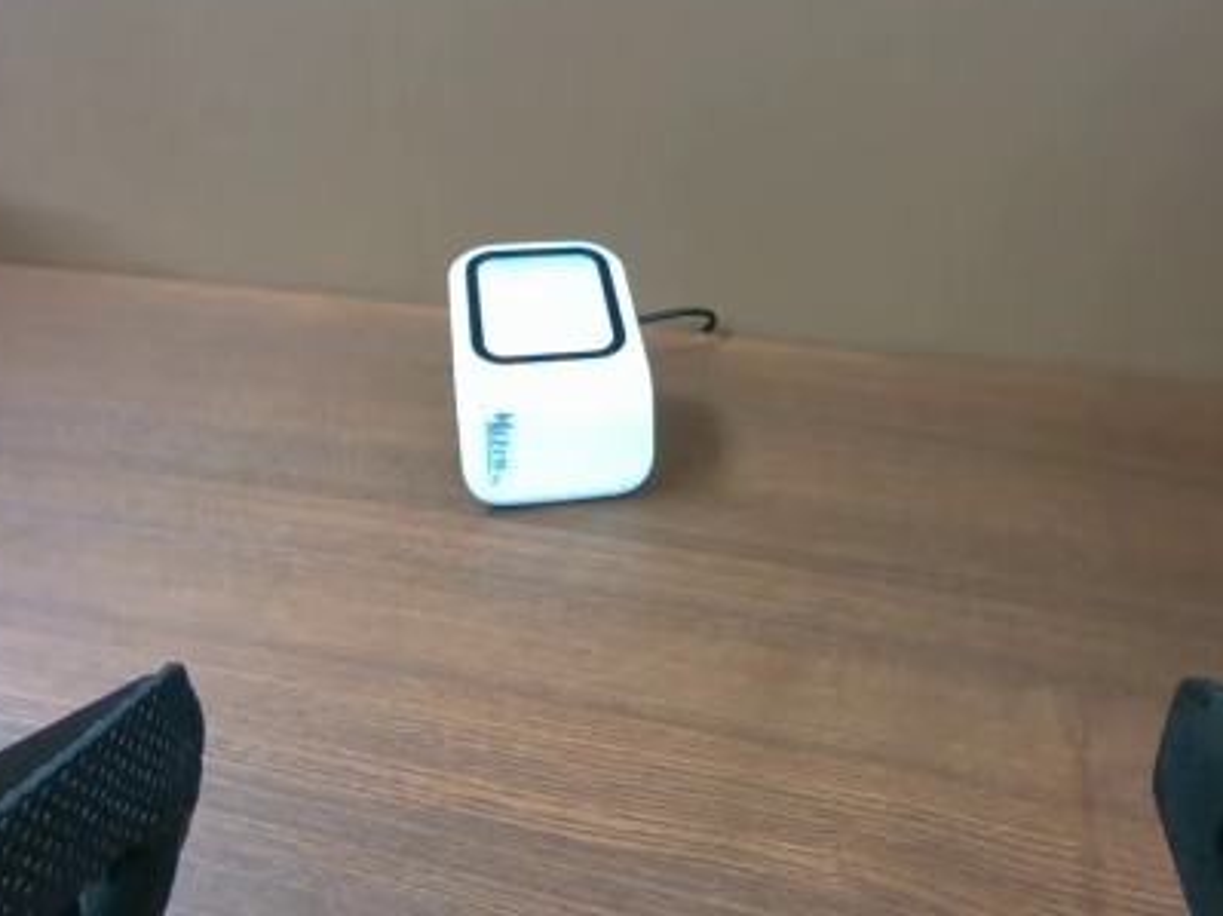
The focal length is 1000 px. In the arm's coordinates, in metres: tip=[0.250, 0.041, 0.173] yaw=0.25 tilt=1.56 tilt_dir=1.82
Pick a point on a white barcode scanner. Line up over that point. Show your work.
White barcode scanner: pixel (550, 363)
Where the gripper would land: below the image
Gap right in the image ≈ -0.059 m
Gap up in the image ≈ 0.348 m
Image right, in the arm's axes = (cos(yaw), sin(yaw)) = (cos(0.25), sin(0.25)) = (0.969, 0.247)
Image up, in the arm's axes = (-sin(yaw), cos(yaw)) = (-0.247, 0.969)
Move = gap right × image right + gap up × image up = -0.059 × (0.969, 0.247) + 0.348 × (-0.247, 0.969) = (-0.143, 0.323) m
Target = tip + move = (0.250, 0.041) + (-0.143, 0.323) = (0.107, 0.364) m
Distance to move = √((-0.143)² + 0.323²) = 0.353 m
Lined up before the move (within 0.02 m)? 0.353 ≥ 0.02, so no
